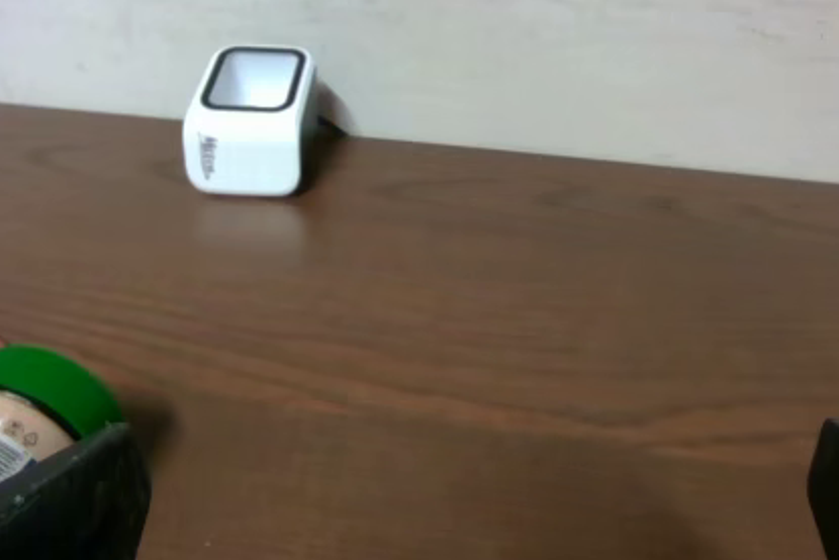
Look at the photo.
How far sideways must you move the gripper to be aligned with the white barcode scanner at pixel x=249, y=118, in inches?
6.5 inches to the left
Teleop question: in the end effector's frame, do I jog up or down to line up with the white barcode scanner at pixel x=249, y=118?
down
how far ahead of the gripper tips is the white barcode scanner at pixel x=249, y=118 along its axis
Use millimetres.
404 millimetres
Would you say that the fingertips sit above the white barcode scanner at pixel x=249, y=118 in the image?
no
